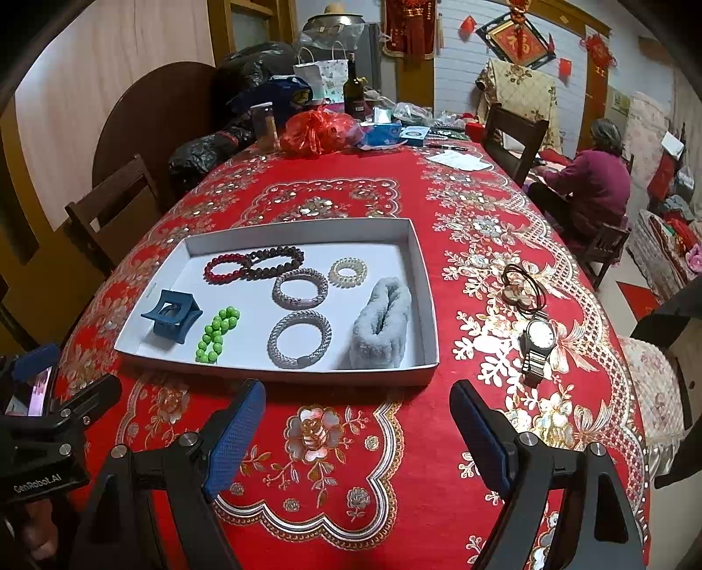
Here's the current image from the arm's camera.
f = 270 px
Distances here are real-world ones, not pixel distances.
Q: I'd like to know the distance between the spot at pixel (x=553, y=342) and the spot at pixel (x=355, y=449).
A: 21.1 centimetres
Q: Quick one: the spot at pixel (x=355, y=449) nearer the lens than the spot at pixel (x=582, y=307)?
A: Yes
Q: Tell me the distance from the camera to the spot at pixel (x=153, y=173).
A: 75.8 centimetres
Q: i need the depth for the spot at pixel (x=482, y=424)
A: 8.1 centimetres
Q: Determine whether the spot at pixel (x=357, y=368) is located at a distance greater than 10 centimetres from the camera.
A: Yes
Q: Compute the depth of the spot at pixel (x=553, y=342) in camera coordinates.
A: 21.1 centimetres
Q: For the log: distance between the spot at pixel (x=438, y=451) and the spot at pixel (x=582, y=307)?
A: 26.1 centimetres
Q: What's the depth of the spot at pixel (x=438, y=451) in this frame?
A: 17.5 centimetres
